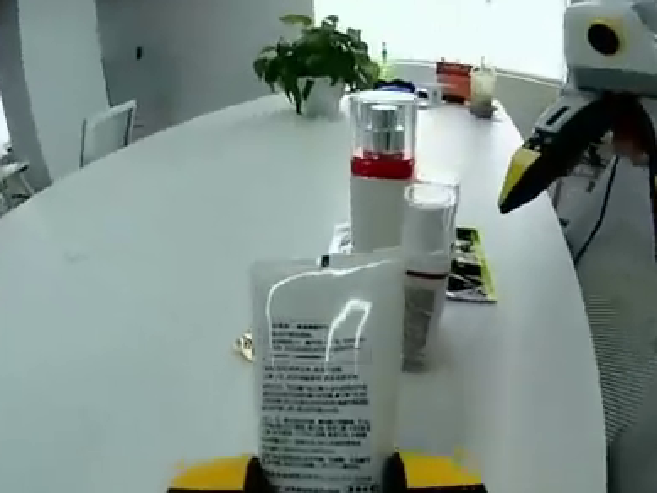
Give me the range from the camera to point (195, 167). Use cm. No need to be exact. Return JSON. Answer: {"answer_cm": 68}
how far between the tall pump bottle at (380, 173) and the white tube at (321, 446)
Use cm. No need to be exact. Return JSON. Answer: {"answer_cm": 15}
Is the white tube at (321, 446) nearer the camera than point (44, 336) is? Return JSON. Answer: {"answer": true}
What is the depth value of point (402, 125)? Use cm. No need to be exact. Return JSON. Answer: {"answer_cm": 20}
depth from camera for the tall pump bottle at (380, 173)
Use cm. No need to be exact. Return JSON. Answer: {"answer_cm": 20}
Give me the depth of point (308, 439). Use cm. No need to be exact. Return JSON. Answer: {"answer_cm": 10}
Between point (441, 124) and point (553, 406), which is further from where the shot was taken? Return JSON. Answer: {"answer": "point (441, 124)"}
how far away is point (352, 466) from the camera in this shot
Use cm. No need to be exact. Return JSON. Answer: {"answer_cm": 9}
